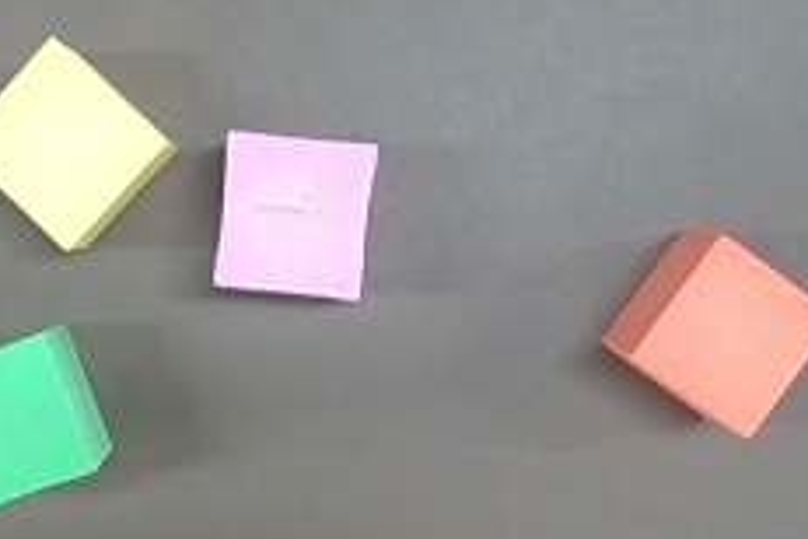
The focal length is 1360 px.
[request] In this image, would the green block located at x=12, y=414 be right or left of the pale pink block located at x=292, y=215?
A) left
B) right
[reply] A
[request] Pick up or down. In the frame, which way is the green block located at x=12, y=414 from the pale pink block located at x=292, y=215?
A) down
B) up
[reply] A
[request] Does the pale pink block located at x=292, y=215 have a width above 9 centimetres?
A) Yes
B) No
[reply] B
